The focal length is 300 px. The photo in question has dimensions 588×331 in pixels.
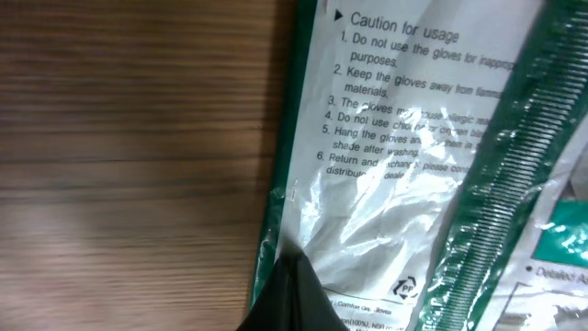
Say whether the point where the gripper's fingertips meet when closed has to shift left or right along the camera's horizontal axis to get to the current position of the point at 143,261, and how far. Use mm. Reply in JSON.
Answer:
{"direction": "left", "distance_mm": 47}

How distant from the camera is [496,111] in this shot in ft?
0.28

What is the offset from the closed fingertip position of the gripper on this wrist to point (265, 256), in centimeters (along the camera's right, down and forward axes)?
(-0.8, -0.5, 0.1)

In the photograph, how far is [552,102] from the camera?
8.5 cm

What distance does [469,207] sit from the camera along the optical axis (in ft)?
0.32

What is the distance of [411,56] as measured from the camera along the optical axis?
7.9 centimetres

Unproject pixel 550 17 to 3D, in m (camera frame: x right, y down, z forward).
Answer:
(0.066, -0.038, 0.076)

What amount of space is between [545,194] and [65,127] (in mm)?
143

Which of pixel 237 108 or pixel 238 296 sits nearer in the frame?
pixel 237 108

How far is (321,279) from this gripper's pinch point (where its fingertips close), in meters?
0.01

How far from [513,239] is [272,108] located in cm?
9.1

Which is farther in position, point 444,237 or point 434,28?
point 444,237

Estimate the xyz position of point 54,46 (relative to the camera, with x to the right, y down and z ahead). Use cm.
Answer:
(-5.8, -2.9, 7.1)

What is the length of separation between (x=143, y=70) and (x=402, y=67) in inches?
2.66

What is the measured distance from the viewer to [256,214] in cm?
9.3

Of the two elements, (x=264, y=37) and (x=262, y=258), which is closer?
(x=264, y=37)

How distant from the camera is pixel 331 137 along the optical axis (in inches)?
3.32

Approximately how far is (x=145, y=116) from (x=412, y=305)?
0.11 metres

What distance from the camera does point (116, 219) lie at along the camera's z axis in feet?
0.29

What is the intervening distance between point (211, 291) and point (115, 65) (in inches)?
2.96

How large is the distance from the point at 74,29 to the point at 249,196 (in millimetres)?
60

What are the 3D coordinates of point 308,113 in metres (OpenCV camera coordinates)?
(0.004, -0.014, 0.082)

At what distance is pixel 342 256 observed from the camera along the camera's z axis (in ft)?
0.32

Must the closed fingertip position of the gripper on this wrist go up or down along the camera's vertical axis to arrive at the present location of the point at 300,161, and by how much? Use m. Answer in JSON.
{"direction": "up", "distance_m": 0.035}

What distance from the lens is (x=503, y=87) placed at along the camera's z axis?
0.274ft
